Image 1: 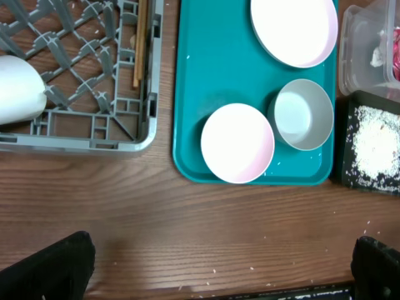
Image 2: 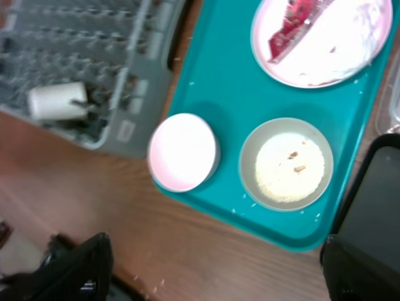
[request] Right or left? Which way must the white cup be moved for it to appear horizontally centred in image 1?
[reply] right
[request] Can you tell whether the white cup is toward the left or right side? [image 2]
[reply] left
